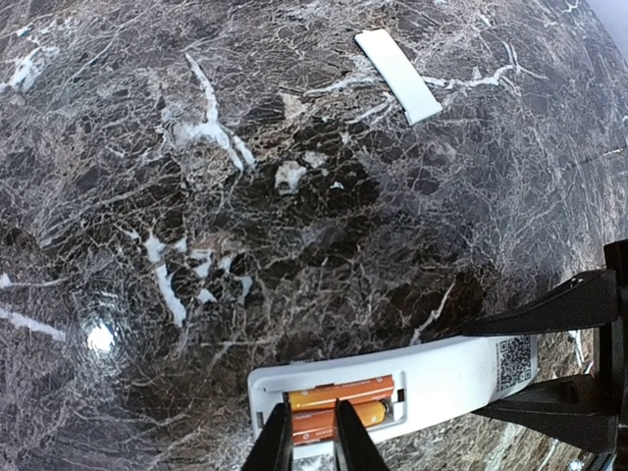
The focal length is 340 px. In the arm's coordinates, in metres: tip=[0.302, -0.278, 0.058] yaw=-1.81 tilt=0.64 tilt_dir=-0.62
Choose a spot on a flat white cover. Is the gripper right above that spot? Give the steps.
Flat white cover: pixel (396, 74)
Going straight down, the gripper lands at: (313, 415)
Error right in the picture ≈ 0.063 m
Error up in the picture ≈ 0.156 m
Picture right, in the arm's axes = (cos(yaw), sin(yaw)) = (cos(-1.81), sin(-1.81)) = (-0.237, -0.972)
Picture up, in the arm's axes = (-sin(yaw), cos(yaw)) = (0.972, -0.237)
Move = error right × picture right + error up × picture up = 0.063 × (-0.237, -0.972) + 0.156 × (0.972, -0.237) = (0.137, -0.098) m
New position = tip + move = (0.302, -0.278) + (0.137, -0.098) = (0.439, -0.376) m
Distance to move = √(0.137² + (-0.098)²) = 0.168 m
Lined up (within 0.02 m)? 0.168 ≥ 0.02, so no
